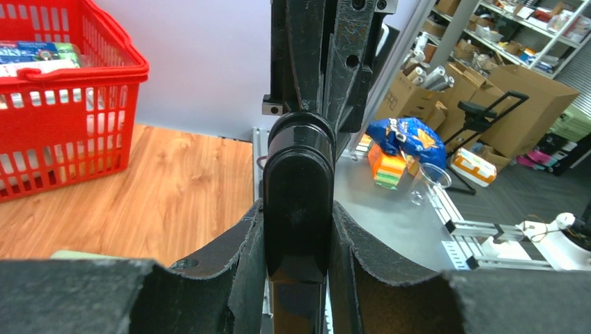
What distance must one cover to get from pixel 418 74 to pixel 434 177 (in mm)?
1912

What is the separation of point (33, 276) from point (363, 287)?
59 mm

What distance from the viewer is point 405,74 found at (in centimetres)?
258.1

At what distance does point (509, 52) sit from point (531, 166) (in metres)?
1.592

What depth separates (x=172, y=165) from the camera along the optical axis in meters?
0.657

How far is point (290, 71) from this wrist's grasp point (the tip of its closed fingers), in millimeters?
97

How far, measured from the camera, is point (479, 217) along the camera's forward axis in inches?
95.02

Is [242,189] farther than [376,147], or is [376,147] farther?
[376,147]

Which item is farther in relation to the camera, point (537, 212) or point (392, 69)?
point (537, 212)

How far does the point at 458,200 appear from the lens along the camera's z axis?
2512mm

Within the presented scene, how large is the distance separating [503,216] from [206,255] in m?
3.041

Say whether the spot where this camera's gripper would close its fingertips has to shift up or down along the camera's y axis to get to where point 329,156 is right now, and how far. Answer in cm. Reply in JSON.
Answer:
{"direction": "up", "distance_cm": 2.2}

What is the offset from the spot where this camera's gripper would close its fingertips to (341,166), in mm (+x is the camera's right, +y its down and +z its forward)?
(114, -26, 696)

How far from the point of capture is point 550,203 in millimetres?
2991

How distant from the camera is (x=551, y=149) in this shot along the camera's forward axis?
3481mm

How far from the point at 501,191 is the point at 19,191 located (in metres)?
3.381

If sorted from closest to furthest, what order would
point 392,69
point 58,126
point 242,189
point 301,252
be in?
point 301,252
point 58,126
point 242,189
point 392,69

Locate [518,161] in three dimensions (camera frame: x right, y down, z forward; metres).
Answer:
(2.542, -0.101, 3.483)

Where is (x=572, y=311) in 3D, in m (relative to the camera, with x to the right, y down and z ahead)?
(0.028, 0.014, 0.031)

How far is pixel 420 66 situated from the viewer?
2.497 metres

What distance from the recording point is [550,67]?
3645 millimetres

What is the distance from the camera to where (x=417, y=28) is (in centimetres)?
65.6

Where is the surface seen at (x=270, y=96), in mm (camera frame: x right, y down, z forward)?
(-23, -57, 232)

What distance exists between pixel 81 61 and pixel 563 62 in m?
4.788

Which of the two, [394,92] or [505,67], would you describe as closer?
[394,92]

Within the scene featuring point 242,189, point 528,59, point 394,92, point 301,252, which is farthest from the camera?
point 528,59

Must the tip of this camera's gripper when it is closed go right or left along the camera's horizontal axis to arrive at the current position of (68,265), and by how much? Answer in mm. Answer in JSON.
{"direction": "left", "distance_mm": 24}
